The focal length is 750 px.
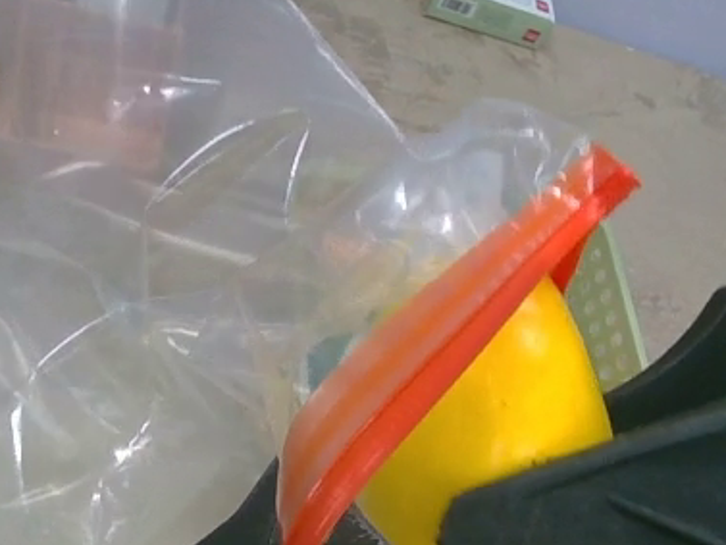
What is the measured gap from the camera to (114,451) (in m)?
0.39

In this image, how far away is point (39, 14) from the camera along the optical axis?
0.47 metres

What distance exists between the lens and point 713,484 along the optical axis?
0.490 ft

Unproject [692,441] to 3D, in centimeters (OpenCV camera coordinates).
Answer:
(6.7, 3.4, 15.1)

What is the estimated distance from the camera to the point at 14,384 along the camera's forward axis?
385mm

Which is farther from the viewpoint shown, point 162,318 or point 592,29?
point 592,29

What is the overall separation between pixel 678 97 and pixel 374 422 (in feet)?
2.35

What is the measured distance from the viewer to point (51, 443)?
0.38 metres

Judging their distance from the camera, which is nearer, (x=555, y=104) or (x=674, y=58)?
(x=555, y=104)

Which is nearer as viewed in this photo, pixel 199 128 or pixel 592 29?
pixel 199 128

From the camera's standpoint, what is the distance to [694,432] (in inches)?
5.87

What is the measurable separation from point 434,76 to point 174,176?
0.819 feet

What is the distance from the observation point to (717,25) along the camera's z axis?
73.3cm

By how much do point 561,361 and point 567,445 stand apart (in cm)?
2.0

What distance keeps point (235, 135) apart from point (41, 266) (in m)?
0.16

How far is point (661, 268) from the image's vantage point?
1.971 ft

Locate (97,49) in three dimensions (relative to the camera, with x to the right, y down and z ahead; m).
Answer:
(-0.171, -0.143, 0.489)
